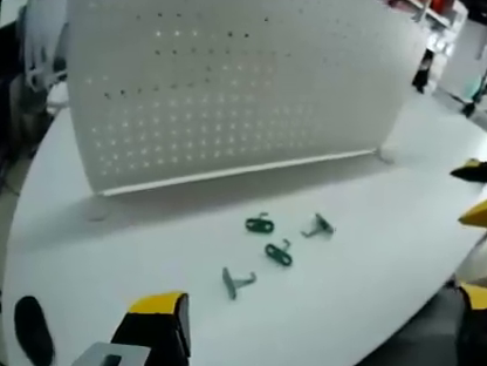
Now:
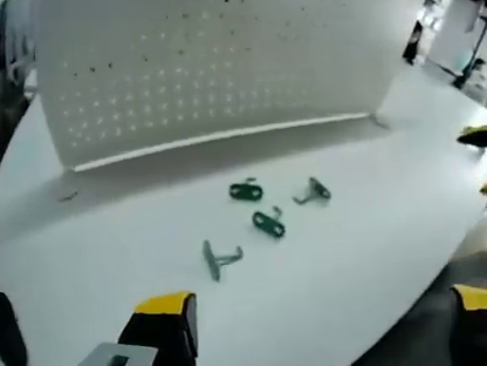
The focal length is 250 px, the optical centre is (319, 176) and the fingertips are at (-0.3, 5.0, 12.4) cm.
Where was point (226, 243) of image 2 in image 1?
[241, 269]
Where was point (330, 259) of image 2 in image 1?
[331, 286]
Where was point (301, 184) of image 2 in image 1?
[308, 219]
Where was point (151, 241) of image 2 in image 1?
[176, 263]
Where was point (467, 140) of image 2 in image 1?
[459, 174]
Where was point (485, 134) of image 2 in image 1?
[474, 170]
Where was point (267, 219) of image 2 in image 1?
[277, 251]
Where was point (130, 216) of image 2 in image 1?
[157, 241]
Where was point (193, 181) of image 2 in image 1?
[213, 212]
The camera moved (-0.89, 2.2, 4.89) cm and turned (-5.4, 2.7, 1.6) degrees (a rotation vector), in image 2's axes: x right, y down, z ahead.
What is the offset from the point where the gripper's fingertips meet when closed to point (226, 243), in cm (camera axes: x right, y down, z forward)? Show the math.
In image 1: (241, 269)
Lens distortion: too large to triangulate
Estimated depth ~ 26.4 cm
Right of the camera ~ -10.7 cm
Down from the camera ~ 7.7 cm
From the fingertips = (right, down, depth) - fingertips = (-10.7, 7.7, 26.4) - (-0.3, 5.0, 12.4) = (-10.4, 2.7, 14.0) cm
Between the fingers? no
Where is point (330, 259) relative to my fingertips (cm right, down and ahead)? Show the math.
In image 1: (331, 286)
Lens distortion: small
Without the rotation = (331, 286) rotated by (5.4, -2.7, -1.6) degrees = (322, 259)
Disparity in x = 322 - 330 = -8 px, too small to triangulate
Estimated depth ~ 28.9 cm
Right of the camera ~ 1.3 cm
Down from the camera ~ 10.0 cm
From the fingertips = (right, down, depth) - fingertips = (1.3, 10.0, 28.9) - (-0.3, 5.0, 12.4) = (1.6, 5.0, 16.5) cm
Between the fingers? no
